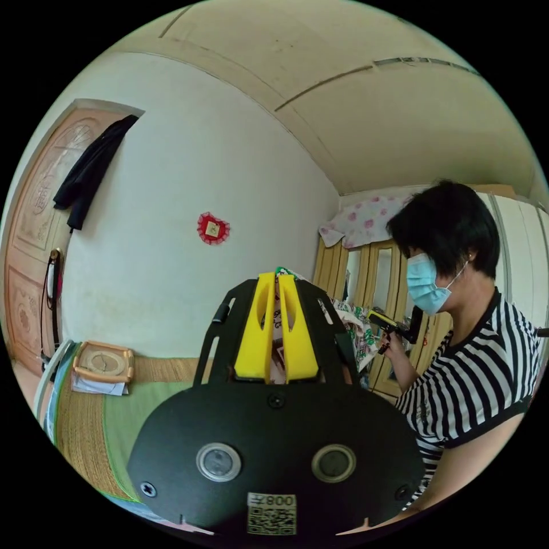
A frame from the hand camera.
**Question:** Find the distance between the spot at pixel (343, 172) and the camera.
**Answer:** 288.6cm

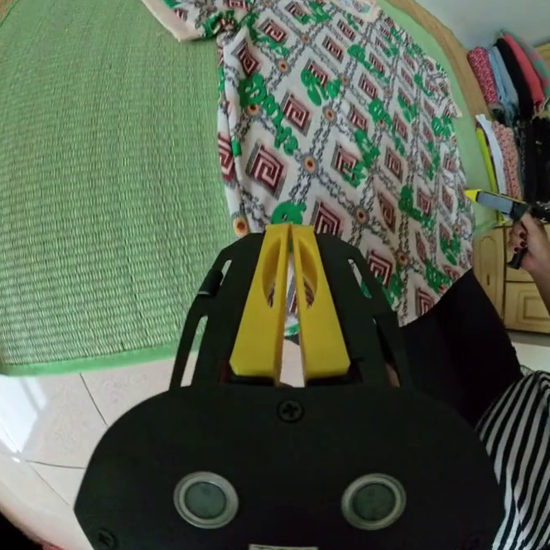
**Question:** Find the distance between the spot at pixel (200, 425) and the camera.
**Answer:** 5.1cm

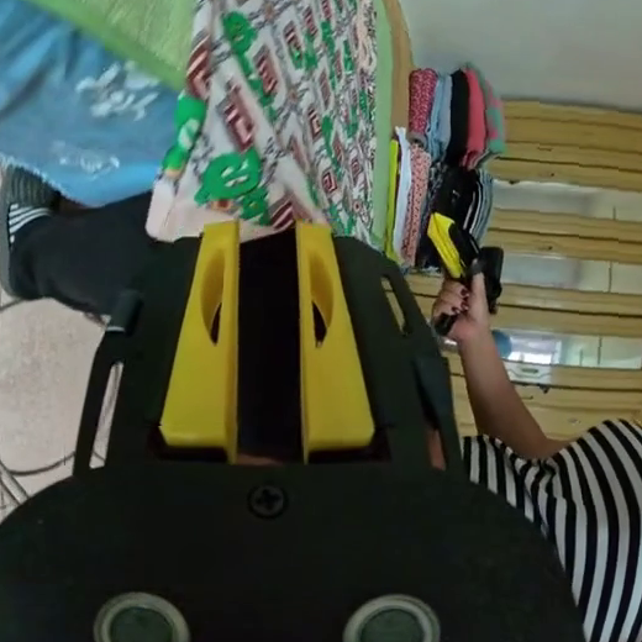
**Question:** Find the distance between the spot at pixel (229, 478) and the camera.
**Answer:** 5.6cm

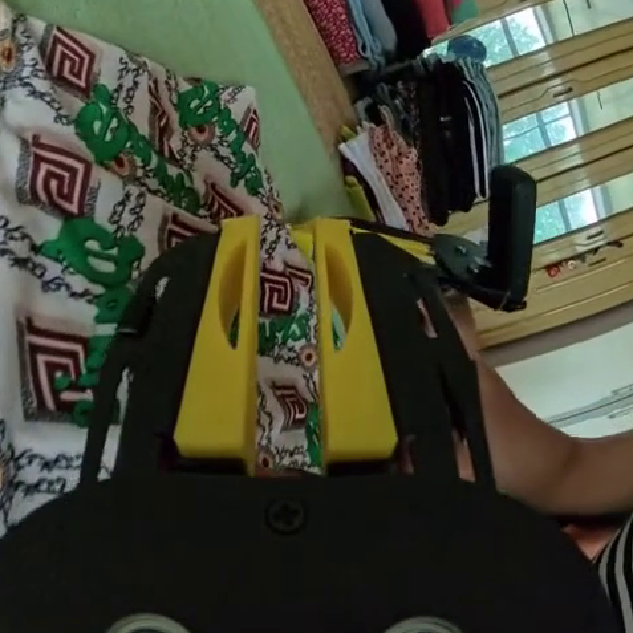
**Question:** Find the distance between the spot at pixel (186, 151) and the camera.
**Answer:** 28.0cm

